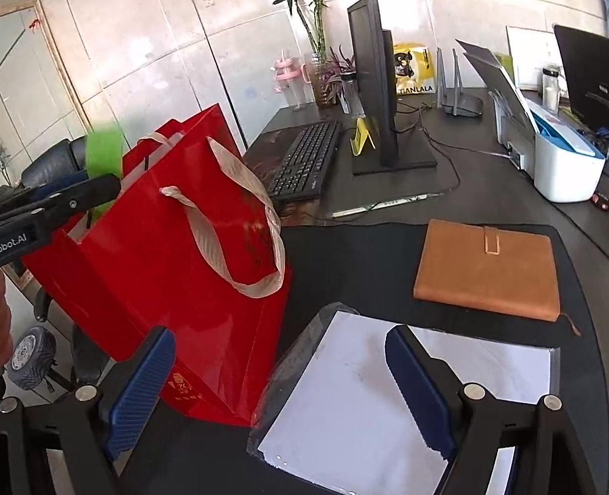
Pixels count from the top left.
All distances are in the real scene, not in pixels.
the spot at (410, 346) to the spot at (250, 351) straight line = 254 millimeters
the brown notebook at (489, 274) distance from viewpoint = 361 millimeters
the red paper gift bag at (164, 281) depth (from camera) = 198 millimeters
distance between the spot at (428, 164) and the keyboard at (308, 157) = 303 millimeters
